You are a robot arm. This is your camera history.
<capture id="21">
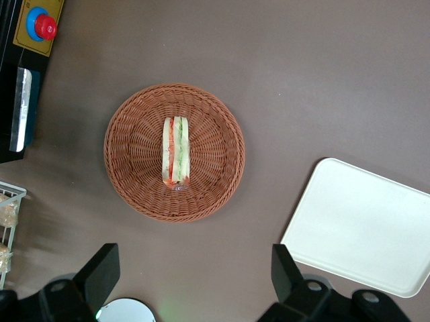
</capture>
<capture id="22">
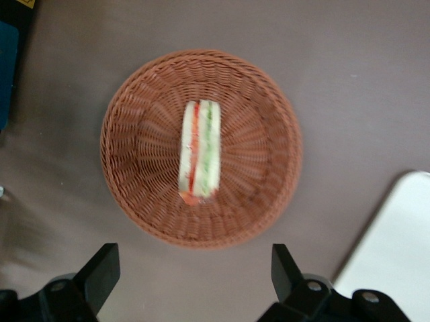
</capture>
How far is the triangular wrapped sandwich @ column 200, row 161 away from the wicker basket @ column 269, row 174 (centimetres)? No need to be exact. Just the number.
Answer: 13
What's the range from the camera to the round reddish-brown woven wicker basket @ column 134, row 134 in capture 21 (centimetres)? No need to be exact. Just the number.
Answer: 58
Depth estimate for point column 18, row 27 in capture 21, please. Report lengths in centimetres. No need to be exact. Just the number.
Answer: 43
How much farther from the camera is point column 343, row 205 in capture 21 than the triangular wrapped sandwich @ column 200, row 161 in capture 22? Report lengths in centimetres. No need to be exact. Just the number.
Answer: 28
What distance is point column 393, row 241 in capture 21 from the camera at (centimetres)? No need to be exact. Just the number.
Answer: 63
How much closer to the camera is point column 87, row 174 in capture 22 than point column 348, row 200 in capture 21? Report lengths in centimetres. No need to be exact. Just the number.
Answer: 15
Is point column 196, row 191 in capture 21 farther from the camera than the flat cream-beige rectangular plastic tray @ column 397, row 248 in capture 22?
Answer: Yes.
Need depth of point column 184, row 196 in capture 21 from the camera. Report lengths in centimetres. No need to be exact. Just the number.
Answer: 60
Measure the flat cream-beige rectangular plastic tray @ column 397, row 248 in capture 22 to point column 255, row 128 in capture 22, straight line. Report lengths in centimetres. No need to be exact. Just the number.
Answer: 31
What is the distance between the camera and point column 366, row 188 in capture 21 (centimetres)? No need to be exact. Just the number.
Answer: 60
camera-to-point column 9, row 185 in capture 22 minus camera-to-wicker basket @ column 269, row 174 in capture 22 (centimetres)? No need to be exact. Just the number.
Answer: 6
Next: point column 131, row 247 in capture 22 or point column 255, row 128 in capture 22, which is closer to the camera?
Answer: point column 255, row 128 in capture 22
